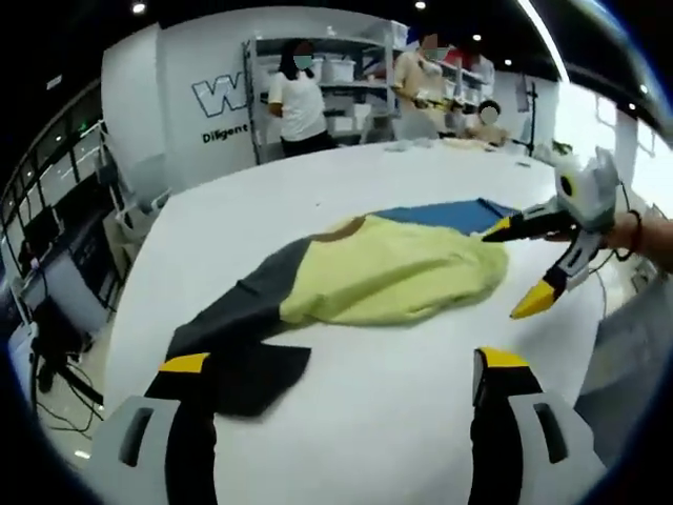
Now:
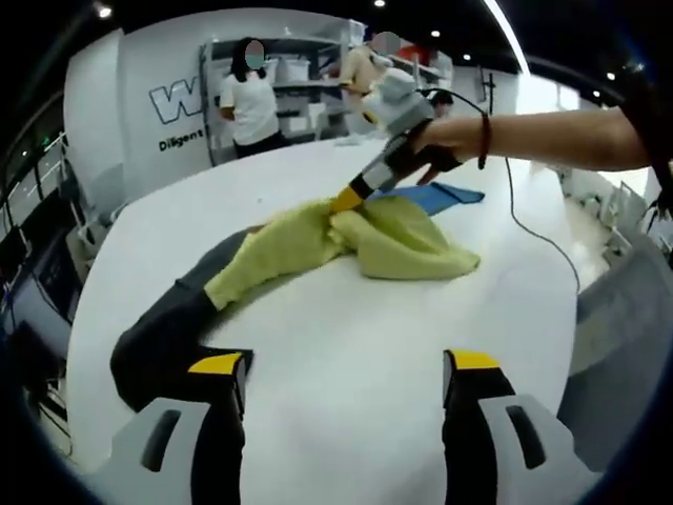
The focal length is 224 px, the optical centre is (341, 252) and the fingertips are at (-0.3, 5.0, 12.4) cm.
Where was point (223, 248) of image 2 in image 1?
[287, 254]
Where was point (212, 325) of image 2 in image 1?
[274, 326]
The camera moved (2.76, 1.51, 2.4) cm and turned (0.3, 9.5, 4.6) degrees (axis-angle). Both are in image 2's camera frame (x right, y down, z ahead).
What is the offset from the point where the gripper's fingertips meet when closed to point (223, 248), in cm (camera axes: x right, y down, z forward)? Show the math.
Match in image 1: (287, 254)
Lens distortion: too large to triangulate
Depth by eye ≈ 29.3 cm
Right of the camera ≈ -17.1 cm
Down from the camera ≈ -0.5 cm
Offset = (right, down, depth) - fingertips = (-17.1, -0.5, 29.3) - (-0.3, 5.0, 12.4) = (-16.8, -5.5, 16.9) cm
Would the fingertips close on that exact spot? no
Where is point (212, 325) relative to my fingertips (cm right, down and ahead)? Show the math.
Match in image 1: (274, 326)
Lens distortion: too large to triangulate
Depth by eye ≈ 20.0 cm
Right of the camera ≈ -13.6 cm
Down from the camera ≈ 7.8 cm
Offset = (right, down, depth) - fingertips = (-13.6, 7.8, 20.0) - (-0.3, 5.0, 12.4) = (-13.3, 2.8, 7.6) cm
Would the fingertips close on that exact spot? no
